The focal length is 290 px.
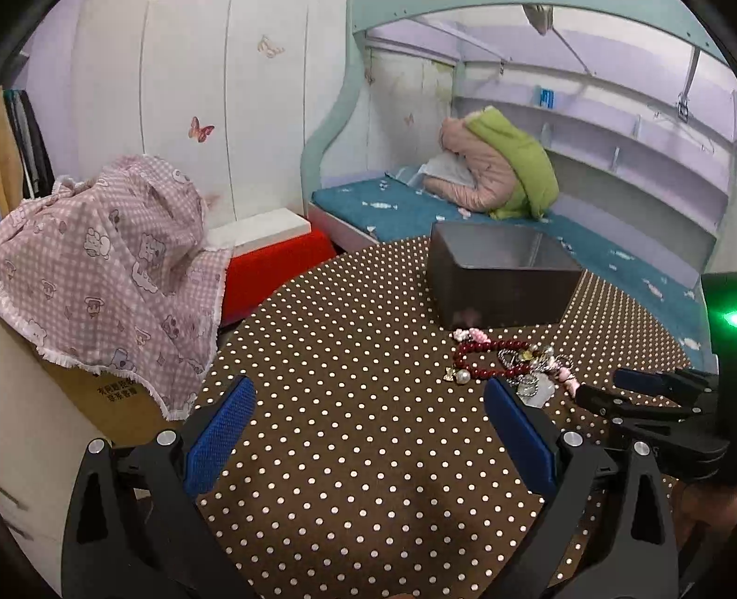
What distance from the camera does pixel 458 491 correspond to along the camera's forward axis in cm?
13.9

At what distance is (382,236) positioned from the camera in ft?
3.435

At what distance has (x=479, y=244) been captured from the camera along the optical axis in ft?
0.984

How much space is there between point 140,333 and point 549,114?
204.0cm

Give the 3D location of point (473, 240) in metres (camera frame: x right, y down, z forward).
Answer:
(0.116, -0.065, 0.297)

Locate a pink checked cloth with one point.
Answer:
(113, 259)

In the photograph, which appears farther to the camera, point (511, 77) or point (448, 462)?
point (511, 77)

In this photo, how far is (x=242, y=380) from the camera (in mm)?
101

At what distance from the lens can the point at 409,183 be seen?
5.100 ft

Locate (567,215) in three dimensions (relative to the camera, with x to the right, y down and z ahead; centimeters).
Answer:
(119.6, -50.4, 136.4)

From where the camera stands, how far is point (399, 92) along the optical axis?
1.380 m

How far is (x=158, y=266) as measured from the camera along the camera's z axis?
0.653m

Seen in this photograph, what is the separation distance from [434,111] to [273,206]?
4.057 feet

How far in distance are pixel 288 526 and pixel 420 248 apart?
1.133 ft

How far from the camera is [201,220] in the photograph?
3.010 ft

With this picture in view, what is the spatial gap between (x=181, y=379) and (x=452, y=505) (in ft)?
2.380

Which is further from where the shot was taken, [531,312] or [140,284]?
[140,284]

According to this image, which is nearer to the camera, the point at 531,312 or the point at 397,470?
the point at 397,470
